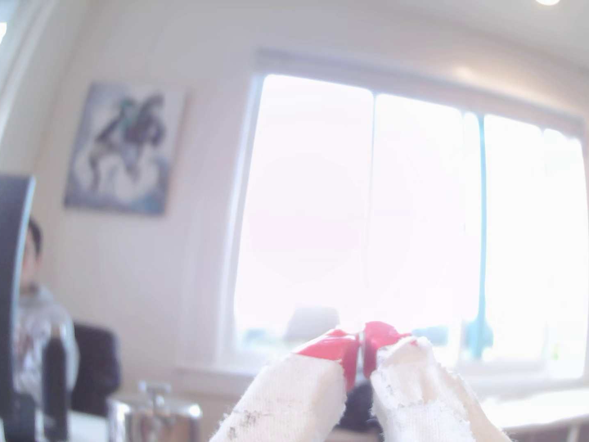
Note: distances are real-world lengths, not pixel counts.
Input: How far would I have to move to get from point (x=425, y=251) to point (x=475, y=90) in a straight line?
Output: From point (x=425, y=251) to point (x=475, y=90) it is 1.9 ft.
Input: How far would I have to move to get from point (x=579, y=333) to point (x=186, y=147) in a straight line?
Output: From point (x=579, y=333) to point (x=186, y=147) it is 4.5 ft.
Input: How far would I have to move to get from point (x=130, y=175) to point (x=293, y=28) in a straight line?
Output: From point (x=130, y=175) to point (x=293, y=28) it is 2.2 ft.
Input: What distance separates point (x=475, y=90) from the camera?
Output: Point (x=475, y=90) sits 5.0 ft from the camera.
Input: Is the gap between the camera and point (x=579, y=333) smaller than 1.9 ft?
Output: no
